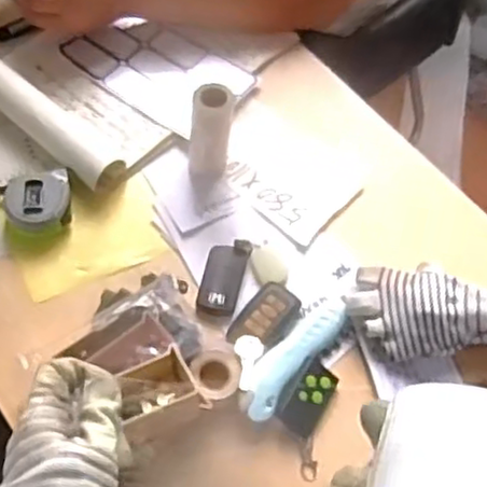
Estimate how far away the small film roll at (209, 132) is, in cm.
72.2
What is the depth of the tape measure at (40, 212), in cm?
73.5
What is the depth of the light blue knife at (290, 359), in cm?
66.0
